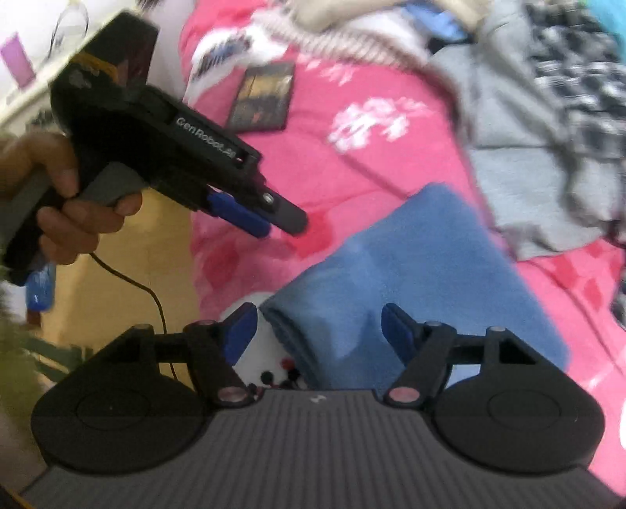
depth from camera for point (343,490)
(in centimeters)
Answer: 3.2 centimeters
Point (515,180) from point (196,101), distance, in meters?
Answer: 0.436 meters
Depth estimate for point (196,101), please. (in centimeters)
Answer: 35.7 centimeters
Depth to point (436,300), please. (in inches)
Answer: 7.9 inches
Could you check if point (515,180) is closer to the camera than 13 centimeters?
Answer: no
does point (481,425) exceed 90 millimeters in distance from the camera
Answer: no
